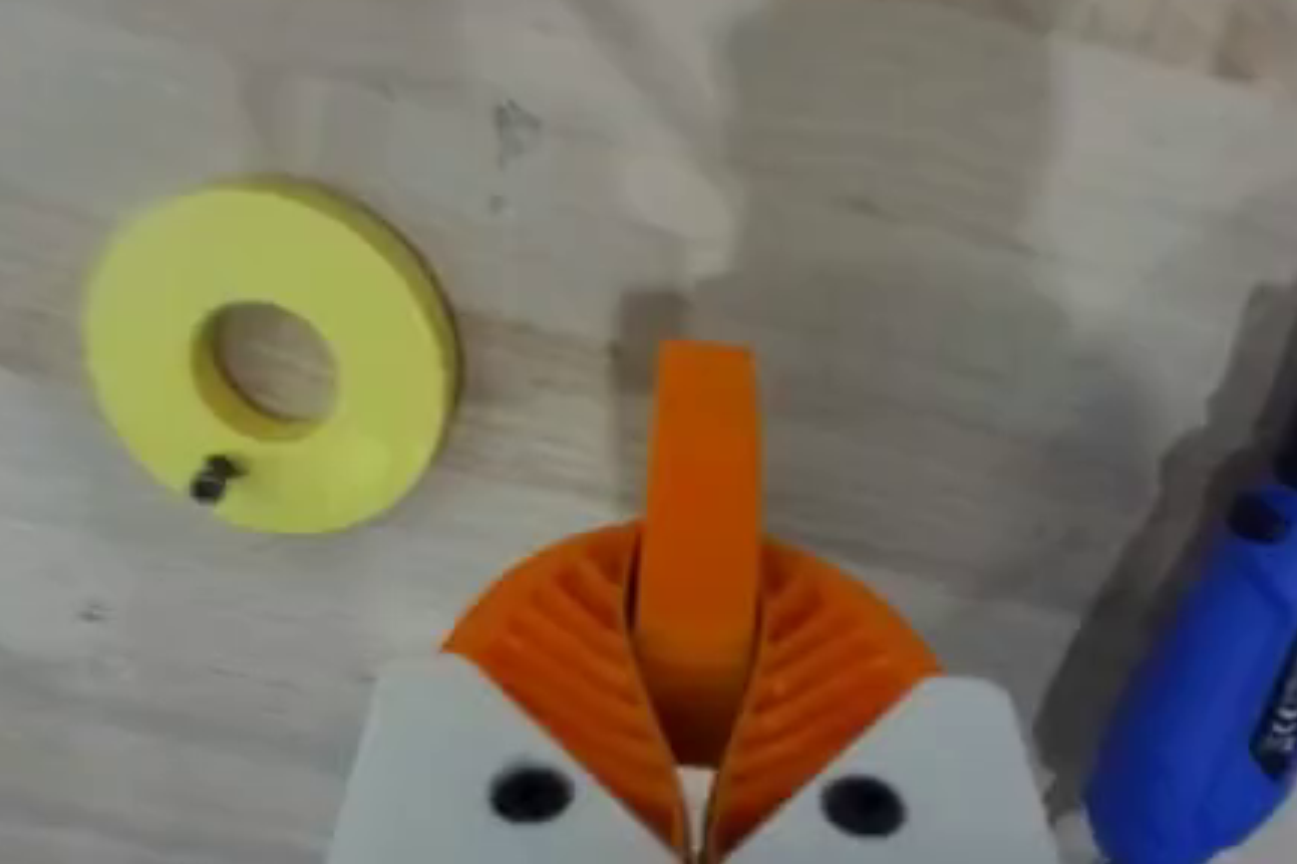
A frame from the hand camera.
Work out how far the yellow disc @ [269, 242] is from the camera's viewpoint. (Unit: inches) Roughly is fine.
10 in from the camera.
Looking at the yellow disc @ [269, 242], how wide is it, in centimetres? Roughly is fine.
Probably around 9 cm.
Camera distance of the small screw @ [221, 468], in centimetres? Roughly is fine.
It's 28 cm away.
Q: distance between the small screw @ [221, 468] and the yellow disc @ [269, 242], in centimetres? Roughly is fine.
My estimate is 6 cm.
